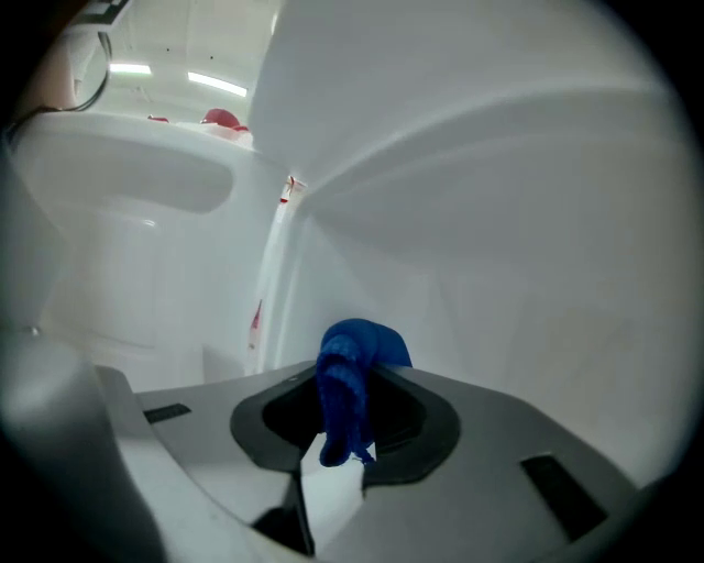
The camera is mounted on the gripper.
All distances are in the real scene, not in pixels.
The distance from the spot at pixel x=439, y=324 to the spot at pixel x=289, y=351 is 148 millimeters.
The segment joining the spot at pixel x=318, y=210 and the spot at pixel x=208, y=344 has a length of 117 millimeters.
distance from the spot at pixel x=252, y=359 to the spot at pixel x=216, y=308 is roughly 42 millimeters
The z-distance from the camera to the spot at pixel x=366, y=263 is 126 millimeters.
